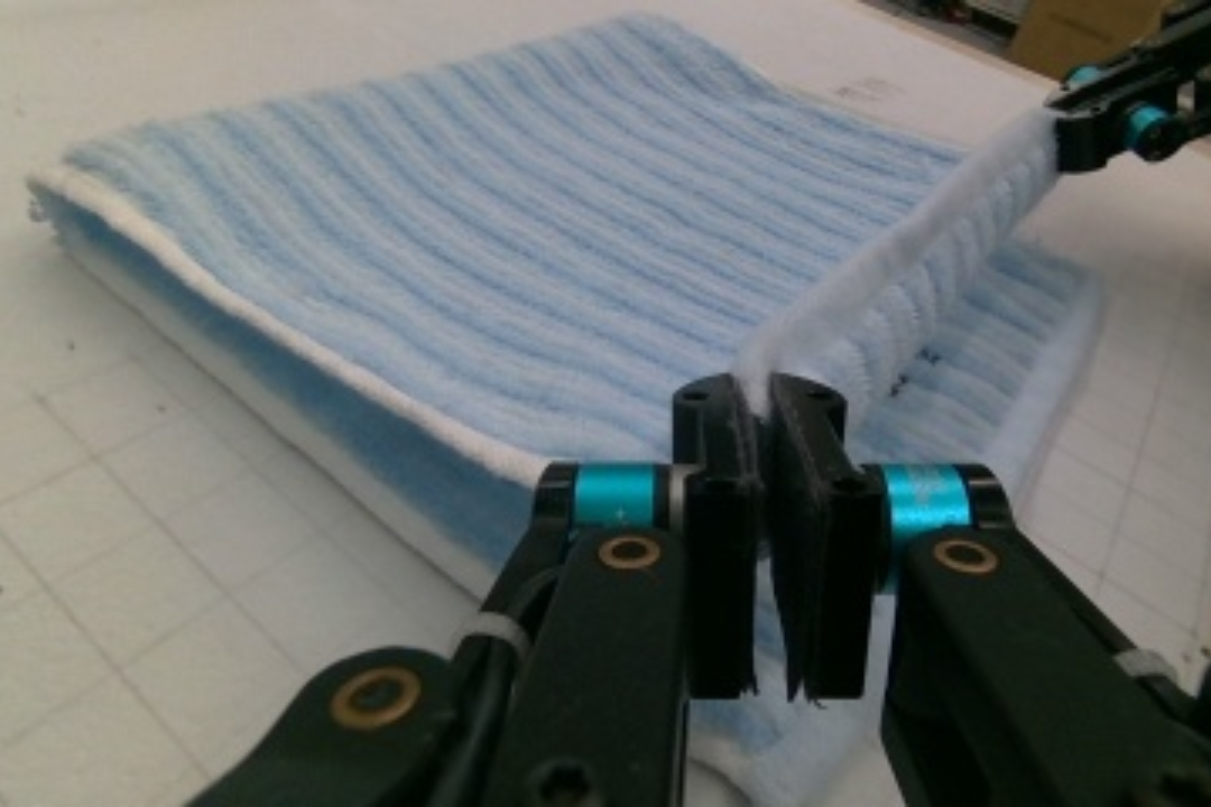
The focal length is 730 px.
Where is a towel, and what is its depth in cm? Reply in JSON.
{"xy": [455, 250], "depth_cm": 22.5}
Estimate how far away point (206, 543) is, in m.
0.145
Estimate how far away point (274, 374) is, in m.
0.175
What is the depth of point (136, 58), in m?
0.275
